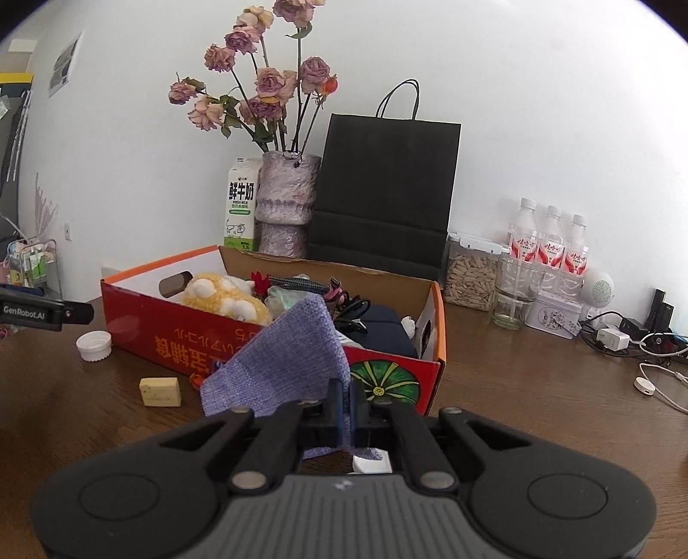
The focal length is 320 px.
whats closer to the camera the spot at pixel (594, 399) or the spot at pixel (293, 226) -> the spot at pixel (594, 399)
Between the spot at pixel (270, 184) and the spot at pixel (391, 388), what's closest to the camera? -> the spot at pixel (391, 388)
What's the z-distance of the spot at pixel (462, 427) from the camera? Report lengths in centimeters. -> about 7.6cm
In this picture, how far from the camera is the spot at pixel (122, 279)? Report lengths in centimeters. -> about 28.9cm
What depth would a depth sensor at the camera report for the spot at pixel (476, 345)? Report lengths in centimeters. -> about 41.3cm
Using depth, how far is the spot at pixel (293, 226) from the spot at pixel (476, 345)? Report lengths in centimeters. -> about 42.7cm
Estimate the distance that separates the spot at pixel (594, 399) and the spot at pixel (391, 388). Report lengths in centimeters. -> about 29.4cm
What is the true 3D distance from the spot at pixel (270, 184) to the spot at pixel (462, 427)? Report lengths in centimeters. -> about 62.5cm
